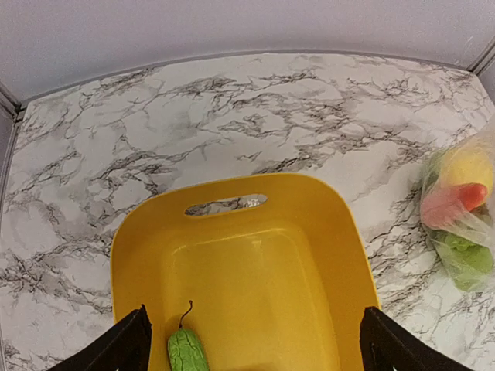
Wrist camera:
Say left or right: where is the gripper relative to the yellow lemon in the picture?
Left
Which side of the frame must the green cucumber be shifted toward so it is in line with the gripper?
Right
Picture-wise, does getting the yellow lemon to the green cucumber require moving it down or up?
Down
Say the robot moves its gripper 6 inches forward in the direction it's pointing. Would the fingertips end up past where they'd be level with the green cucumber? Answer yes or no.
Yes
